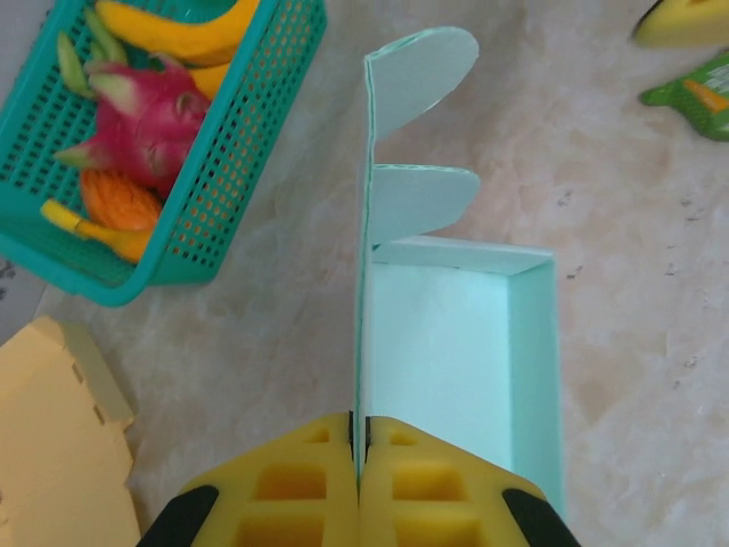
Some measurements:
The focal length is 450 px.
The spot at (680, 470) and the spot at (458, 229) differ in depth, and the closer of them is the spot at (680, 470).
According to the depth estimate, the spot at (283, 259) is 38.3 cm from the camera.
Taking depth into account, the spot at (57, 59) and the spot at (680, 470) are 59.3 cm apart.
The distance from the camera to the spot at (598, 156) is 30.5 cm.
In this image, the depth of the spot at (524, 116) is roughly 33.2 cm.
